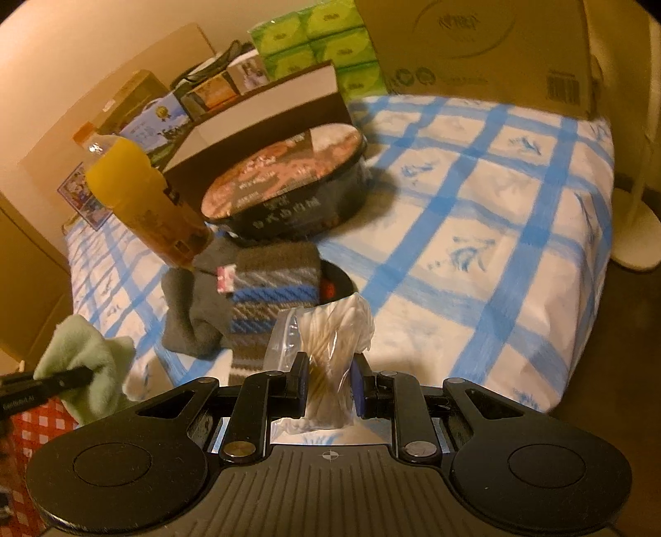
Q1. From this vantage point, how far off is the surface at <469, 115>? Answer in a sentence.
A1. The camera is separated from the surface at <469, 115> by 40.1 centimeters.

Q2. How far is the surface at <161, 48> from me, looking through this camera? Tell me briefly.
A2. The scene depth at the surface at <161, 48> is 122.7 centimeters.

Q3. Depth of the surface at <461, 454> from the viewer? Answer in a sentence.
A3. The camera sees the surface at <461, 454> at a depth of 5.3 centimeters.

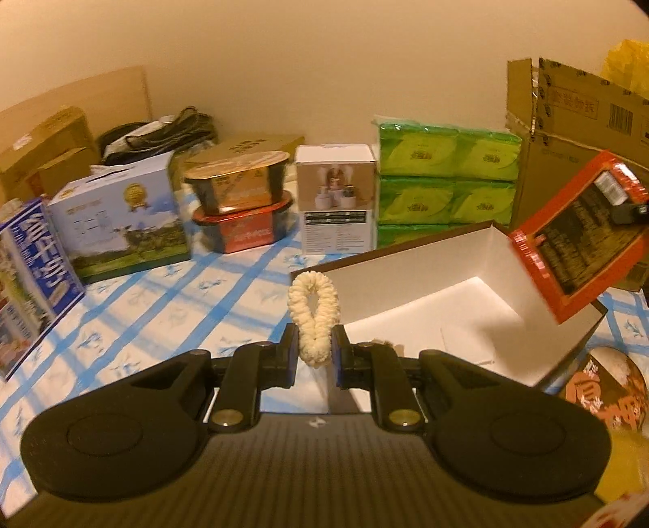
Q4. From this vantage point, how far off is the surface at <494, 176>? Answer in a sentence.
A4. The camera is separated from the surface at <494, 176> by 44.3 centimeters.

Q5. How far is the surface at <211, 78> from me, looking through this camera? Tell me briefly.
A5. The scene depth at the surface at <211, 78> is 109.6 centimeters.

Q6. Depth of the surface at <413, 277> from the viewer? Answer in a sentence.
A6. The camera sees the surface at <413, 277> at a depth of 42.2 centimeters.

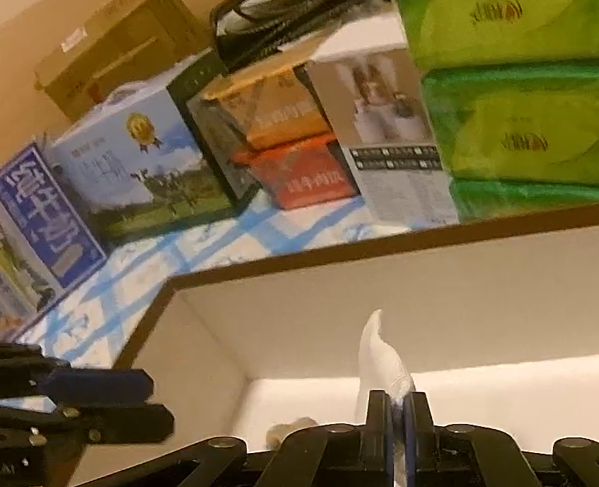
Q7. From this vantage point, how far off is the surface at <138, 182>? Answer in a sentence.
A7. The camera is separated from the surface at <138, 182> by 72.4 centimeters.

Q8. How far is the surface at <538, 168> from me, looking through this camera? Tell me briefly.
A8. The scene depth at the surface at <538, 168> is 31.7 centimeters.

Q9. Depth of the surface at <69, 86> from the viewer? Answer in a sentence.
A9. The camera sees the surface at <69, 86> at a depth of 122.1 centimeters.

